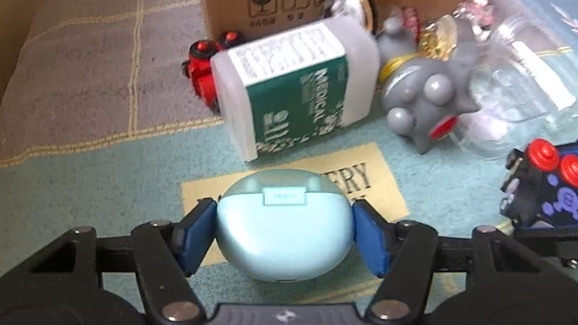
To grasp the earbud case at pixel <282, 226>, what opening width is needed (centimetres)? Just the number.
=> 5.3
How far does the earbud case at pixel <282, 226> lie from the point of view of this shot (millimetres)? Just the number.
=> 130
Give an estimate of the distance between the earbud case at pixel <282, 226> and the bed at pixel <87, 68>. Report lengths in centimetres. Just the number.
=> 21.8
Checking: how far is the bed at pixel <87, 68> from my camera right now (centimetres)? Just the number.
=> 25.5
